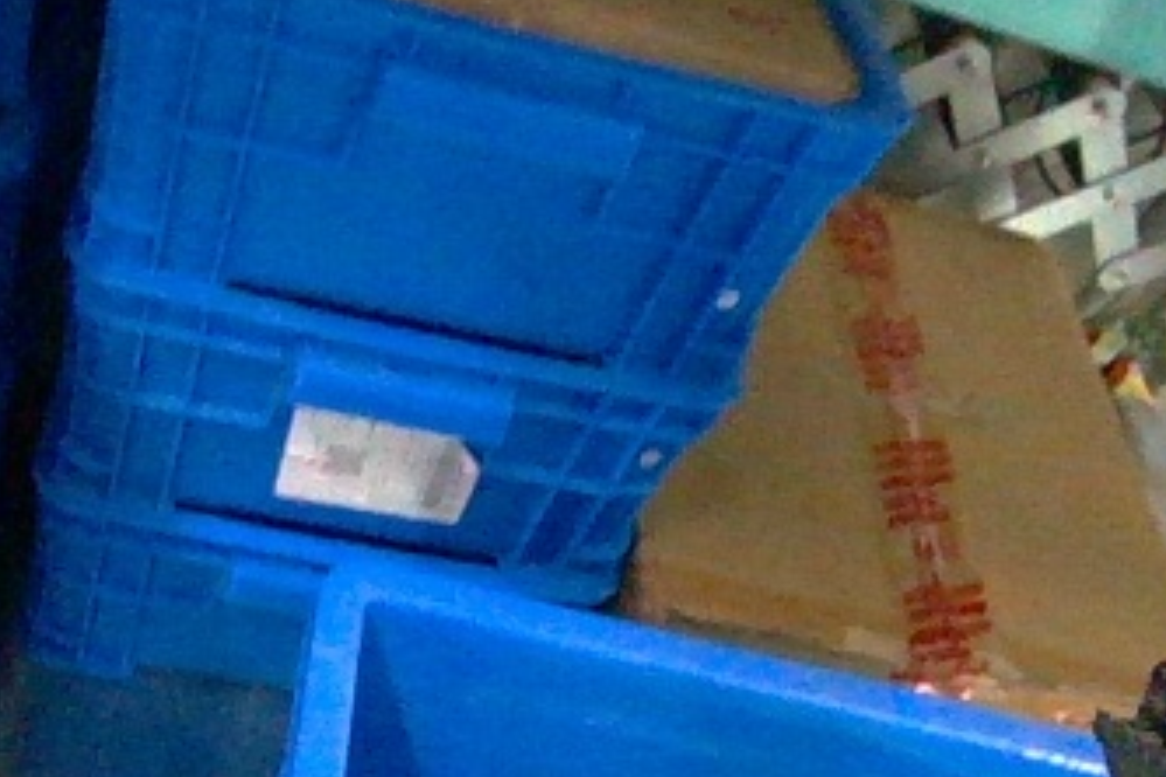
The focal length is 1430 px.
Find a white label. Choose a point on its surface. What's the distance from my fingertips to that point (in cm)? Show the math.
Where the fingertips would meet: pixel (537, 742), depth ≈ 10.0 cm
White label: pixel (358, 463), depth ≈ 68.3 cm
Ahead = object depth − fingertip depth = 68.3 − 10.0 = 58.3 cm
Right of the fingertips ≈ -3.5 cm
Down from the fingertips ≈ -0.2 cm
Straight-line distance = √(ahead² + right² + down²) = √(58.3² + (-3.5)² + (-0.2)²) = 58.4 cm
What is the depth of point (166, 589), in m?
0.755
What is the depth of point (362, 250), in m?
0.593
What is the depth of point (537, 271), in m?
0.604
